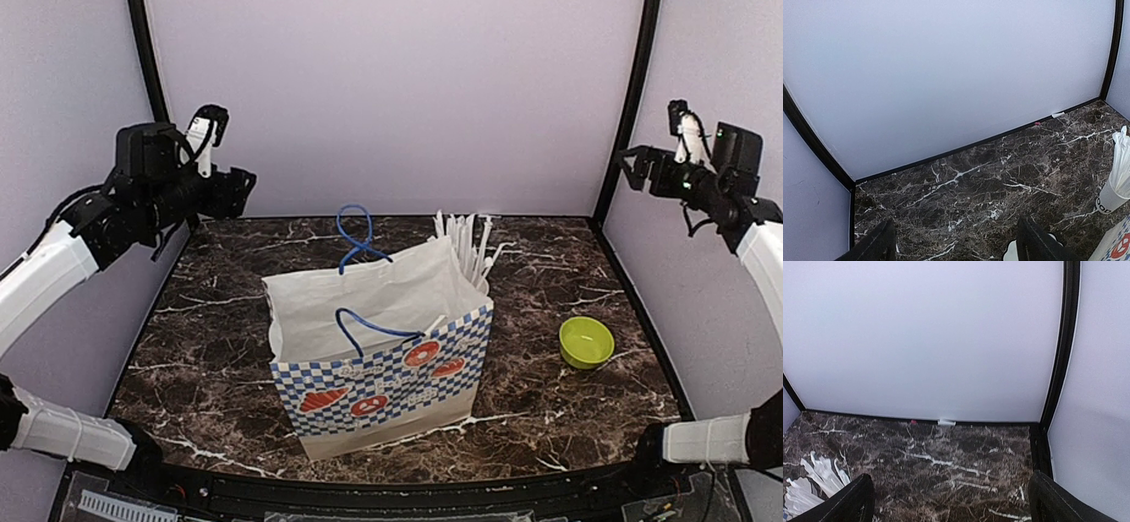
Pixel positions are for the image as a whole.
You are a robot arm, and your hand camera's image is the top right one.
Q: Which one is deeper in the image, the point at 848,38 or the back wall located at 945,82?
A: The back wall located at 945,82 lies farther out.
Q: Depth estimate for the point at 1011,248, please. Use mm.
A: Estimated at 327 millimeters.
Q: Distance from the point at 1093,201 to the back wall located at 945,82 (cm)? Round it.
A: 52 centimeters
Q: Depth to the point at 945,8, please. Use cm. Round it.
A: It's about 37 centimeters away.
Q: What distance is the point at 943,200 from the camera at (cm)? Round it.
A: The point at 943,200 sits about 49 centimeters away.
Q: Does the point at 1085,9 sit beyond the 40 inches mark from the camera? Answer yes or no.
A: No.
